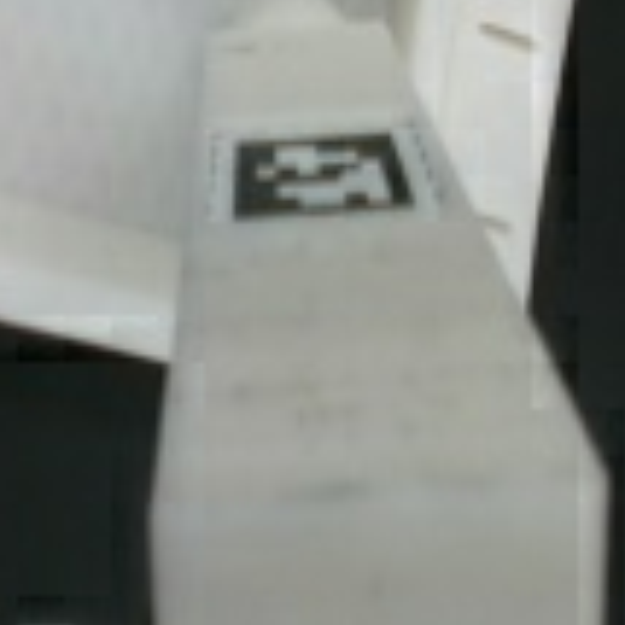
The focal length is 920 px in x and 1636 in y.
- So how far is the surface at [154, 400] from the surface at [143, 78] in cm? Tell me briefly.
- About 4.1 cm.
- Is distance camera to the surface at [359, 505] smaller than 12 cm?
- Yes
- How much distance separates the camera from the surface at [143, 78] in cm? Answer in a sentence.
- It's roughly 18.9 cm from the lens.
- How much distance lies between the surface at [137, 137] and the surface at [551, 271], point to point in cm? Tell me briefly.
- 9.2 cm
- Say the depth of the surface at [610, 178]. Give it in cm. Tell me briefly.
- Approximately 20.3 cm.
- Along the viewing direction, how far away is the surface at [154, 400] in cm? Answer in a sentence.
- That's 20.4 cm.
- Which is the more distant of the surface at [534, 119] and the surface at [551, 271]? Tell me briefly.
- Probably the surface at [551, 271].
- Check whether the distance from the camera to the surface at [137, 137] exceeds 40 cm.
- No
